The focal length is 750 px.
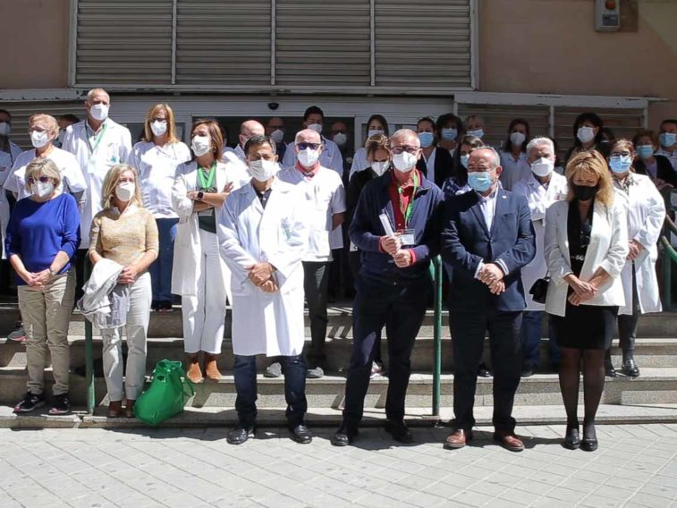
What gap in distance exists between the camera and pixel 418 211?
5638 millimetres

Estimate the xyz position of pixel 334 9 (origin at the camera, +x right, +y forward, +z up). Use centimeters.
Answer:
(-6, 968, 315)

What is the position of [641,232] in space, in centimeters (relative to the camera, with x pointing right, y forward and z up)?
(248, 629, 18)

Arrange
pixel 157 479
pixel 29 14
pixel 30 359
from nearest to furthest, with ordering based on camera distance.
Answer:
pixel 157 479, pixel 30 359, pixel 29 14

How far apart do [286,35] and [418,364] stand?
493 cm

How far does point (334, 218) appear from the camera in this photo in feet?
21.6

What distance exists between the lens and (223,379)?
631 centimetres

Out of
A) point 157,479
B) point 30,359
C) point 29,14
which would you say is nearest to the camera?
point 157,479

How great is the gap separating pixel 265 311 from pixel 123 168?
163 centimetres

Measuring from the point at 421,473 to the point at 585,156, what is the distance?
8.41 feet

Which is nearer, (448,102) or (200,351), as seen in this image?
(200,351)

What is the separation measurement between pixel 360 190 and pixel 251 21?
4.12m

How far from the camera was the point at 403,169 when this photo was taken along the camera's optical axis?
559cm

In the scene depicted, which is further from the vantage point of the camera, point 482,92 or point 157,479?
point 482,92

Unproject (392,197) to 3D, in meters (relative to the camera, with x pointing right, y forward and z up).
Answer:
(0.40, 5.68, 0.43)

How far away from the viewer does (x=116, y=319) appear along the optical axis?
5789 millimetres

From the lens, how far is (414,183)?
5.68m

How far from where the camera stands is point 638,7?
32.6ft

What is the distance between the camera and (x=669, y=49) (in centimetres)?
1002

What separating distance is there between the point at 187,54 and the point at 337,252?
3481mm

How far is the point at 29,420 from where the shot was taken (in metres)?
5.95

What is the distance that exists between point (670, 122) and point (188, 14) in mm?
5964

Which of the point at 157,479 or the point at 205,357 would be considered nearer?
the point at 157,479
